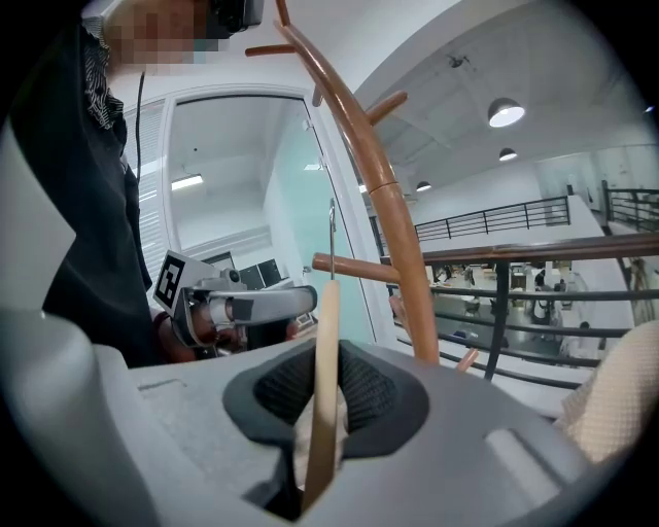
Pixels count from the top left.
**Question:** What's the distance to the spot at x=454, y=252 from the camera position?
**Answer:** 28.3 in

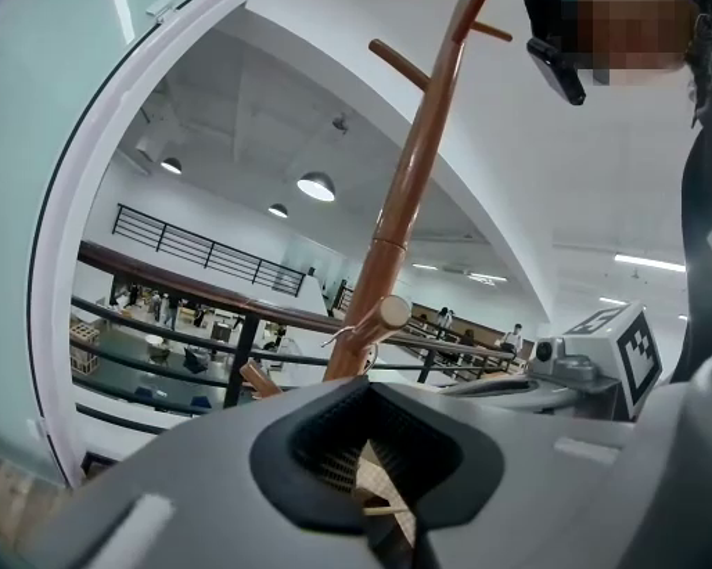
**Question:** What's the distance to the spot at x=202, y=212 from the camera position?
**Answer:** 217.9 in

